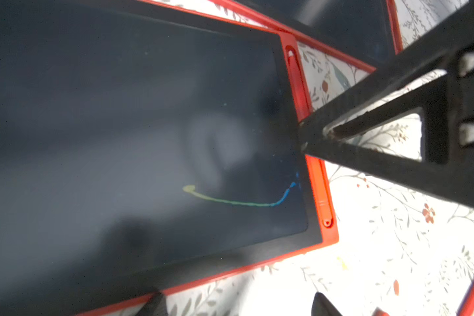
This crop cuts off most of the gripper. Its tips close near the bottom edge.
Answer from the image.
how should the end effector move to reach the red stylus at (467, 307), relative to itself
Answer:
20 centimeters right / 9 centimeters down / 6 centimeters forward
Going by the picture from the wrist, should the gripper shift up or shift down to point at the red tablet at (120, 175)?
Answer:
Up
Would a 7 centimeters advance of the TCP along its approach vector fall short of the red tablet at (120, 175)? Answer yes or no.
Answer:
No
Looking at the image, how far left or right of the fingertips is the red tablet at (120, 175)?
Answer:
5 centimeters left
